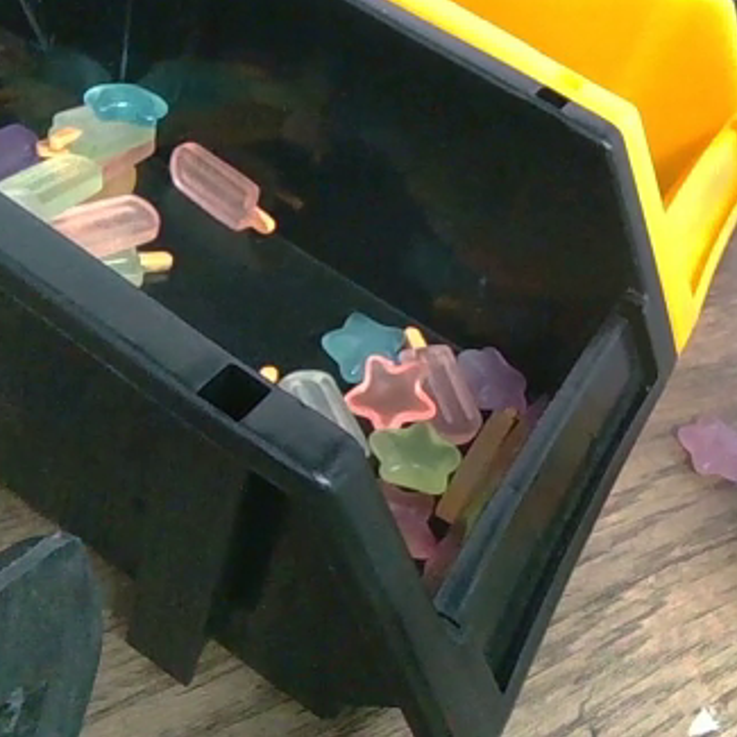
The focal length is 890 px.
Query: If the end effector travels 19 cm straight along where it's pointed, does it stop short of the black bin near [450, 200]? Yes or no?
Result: no
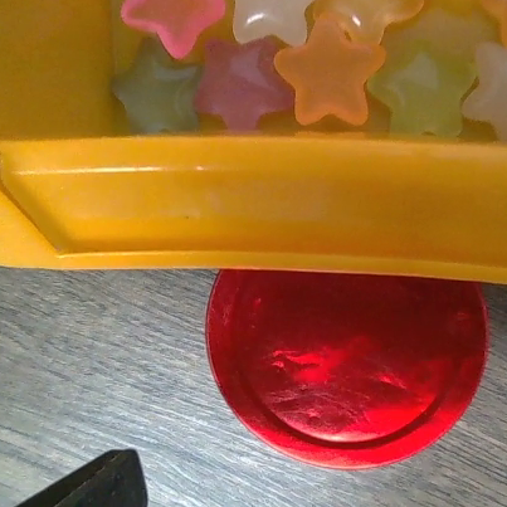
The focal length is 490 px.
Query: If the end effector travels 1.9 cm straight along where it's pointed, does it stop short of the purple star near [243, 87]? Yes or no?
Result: yes
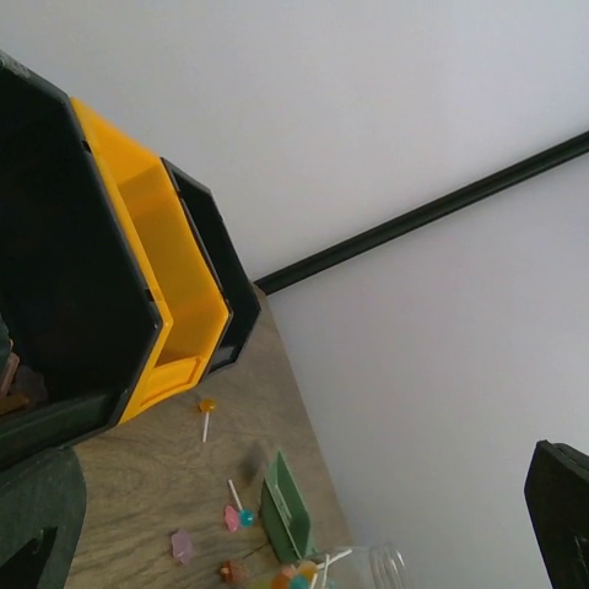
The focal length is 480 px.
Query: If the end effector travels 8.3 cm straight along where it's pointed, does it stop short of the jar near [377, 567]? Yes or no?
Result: yes
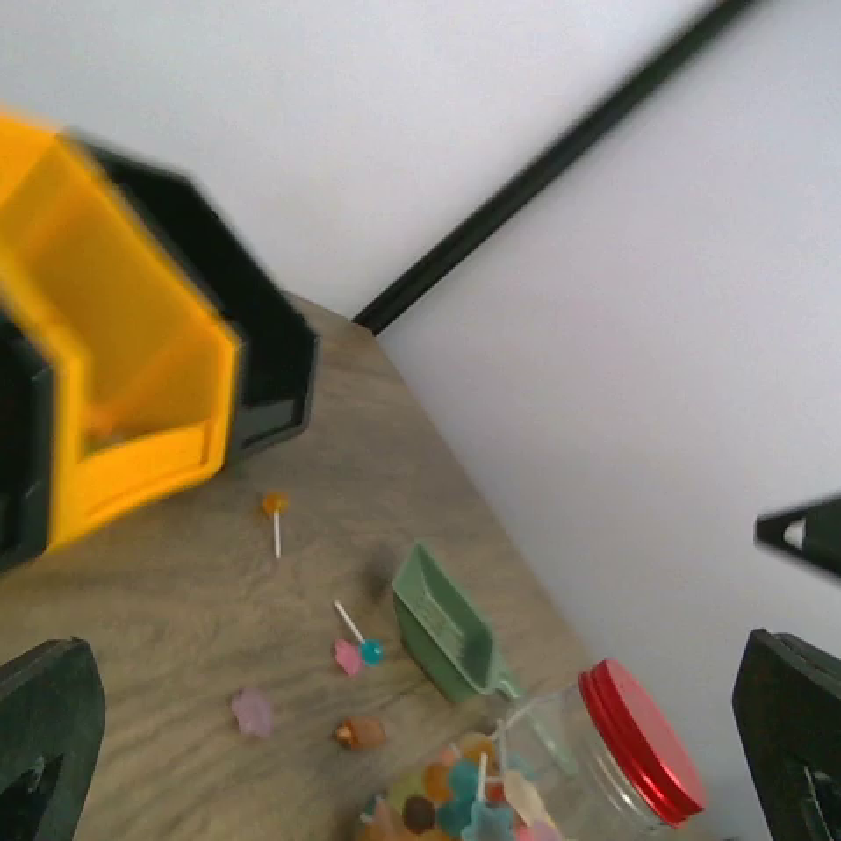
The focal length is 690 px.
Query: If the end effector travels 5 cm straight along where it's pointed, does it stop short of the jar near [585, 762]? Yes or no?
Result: yes
